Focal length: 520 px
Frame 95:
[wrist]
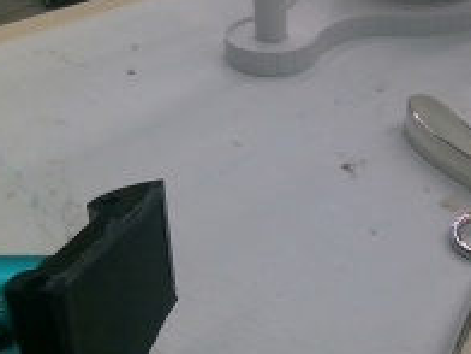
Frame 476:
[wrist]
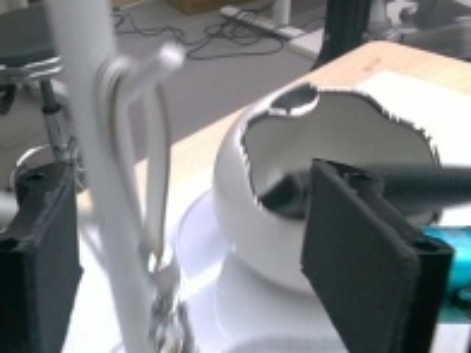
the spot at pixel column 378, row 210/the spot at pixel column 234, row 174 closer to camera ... the spot at pixel column 378, row 210
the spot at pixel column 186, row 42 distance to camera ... 235.7 cm
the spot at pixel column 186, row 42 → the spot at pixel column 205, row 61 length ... 22.2 cm
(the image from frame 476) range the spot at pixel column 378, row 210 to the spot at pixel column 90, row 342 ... 27.0 cm
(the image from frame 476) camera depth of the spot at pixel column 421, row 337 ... 8.3 cm
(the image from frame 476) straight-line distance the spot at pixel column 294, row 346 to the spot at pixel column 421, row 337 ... 24.3 cm
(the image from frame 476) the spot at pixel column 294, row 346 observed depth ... 31.4 cm
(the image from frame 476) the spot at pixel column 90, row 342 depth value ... 31.6 cm
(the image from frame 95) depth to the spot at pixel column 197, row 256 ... 21.3 cm
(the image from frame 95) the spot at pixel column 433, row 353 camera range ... 16.8 cm
